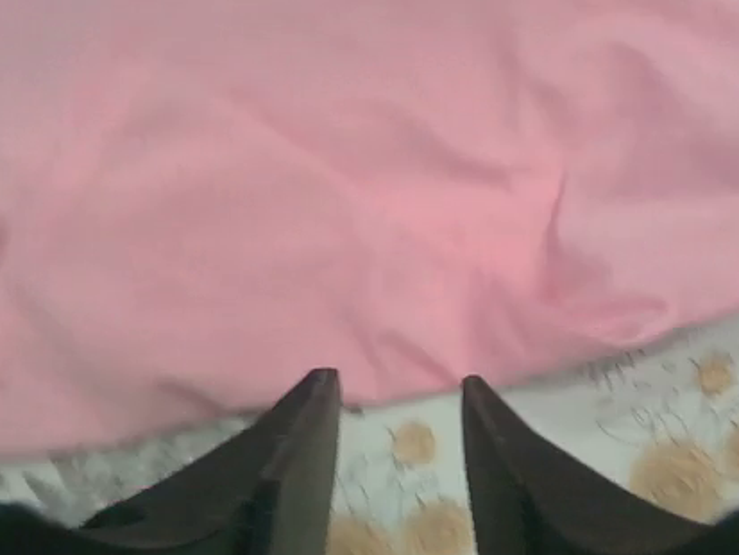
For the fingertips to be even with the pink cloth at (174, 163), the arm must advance seven inches.
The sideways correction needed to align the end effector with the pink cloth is four inches to the left.
